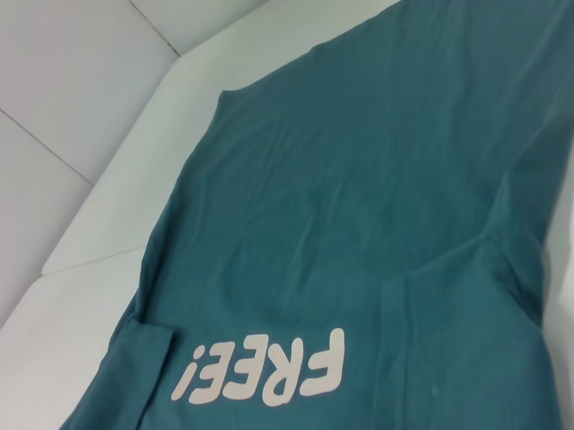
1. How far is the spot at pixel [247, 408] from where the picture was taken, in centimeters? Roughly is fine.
41 cm.
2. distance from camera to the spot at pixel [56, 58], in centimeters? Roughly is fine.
101 cm.
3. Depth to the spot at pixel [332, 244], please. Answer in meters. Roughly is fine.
0.46 m.
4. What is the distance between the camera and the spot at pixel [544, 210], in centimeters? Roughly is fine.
34 cm.
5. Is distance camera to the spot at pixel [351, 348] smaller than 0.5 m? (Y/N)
Y.
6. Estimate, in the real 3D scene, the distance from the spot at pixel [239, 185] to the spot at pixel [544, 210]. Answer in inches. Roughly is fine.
15 in.
